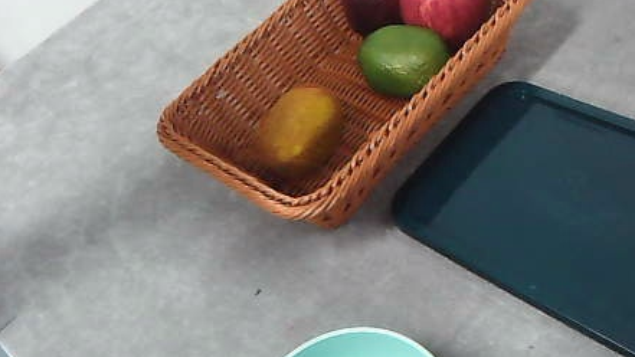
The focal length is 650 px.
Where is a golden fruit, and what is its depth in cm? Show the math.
Location: (297, 125)
Opposite edges: (275, 173), (324, 88)
Apparent span = sqrt((324 - 275)^2 + (173 - 88)^2) = 98 px
Actual span: about 7.6 cm
Distance from the camera = focal length * actual span / apparent span = 650 * 7.6 / 98 = 50.4 cm
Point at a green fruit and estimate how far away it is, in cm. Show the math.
Location: (401, 58)
Opposite edges: (370, 84), (429, 29)
Apparent span = sqrt((429 - 370)^2 + (84 - 29)^2) = 81 px
Actual span: about 6.2 cm
Distance from the camera = focal length * actual span / apparent span = 650 * 6.2 / 81 = 49.8 cm
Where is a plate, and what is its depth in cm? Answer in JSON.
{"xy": [624, 236], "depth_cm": 42.0}
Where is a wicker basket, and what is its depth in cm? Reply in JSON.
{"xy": [336, 184], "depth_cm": 42.9}
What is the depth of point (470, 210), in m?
0.46
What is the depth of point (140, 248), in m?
0.53
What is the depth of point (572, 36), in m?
0.55
